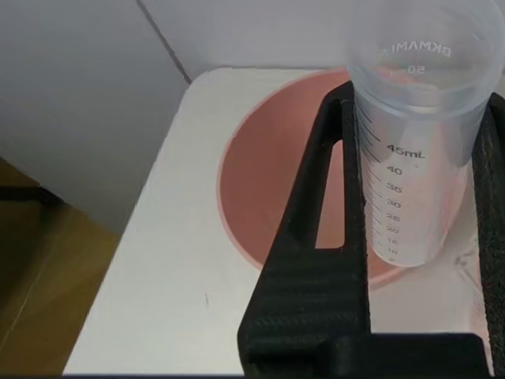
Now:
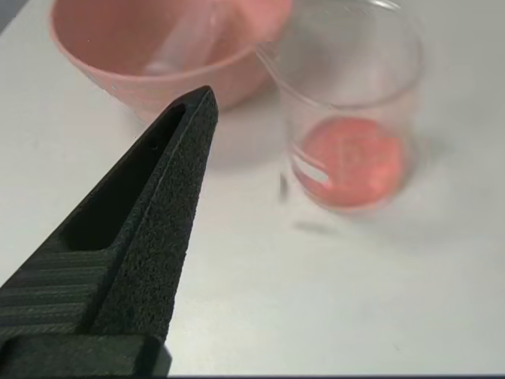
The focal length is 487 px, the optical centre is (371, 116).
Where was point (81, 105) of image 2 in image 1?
[239, 254]
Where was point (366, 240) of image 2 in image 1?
out of view
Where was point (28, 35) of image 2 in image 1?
[174, 169]
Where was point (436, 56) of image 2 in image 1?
out of view
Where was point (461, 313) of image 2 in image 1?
out of view
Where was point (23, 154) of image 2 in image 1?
[194, 316]
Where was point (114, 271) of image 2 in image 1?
on the gripper
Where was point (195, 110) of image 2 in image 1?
on the gripper
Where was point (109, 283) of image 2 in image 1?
on the gripper
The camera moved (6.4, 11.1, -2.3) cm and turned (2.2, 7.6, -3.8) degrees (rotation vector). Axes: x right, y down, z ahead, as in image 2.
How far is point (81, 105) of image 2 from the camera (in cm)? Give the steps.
Same point in image 1: (239, 254)
Lens distortion: small
With the camera's turn undone = (239, 254) rotated by (-2.2, -7.6, 3.8) degrees = (154, 270)
Shift in y = 270 - 105 = 165 px
Pixels from centre = 270 - 116 = 154 px
Depth = (focal length * move down - pixels from centre * move ahead) / shift = (487 * 11.1 - 154 * (-2.3)) / 165 = (5405.7 - (-354.2)) / 165 = 5759.9 / 165 = 34.9 cm
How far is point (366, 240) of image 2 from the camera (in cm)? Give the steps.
Same point in image 1: out of view, so can't triangulate
Estimated depth: about 29.2 cm
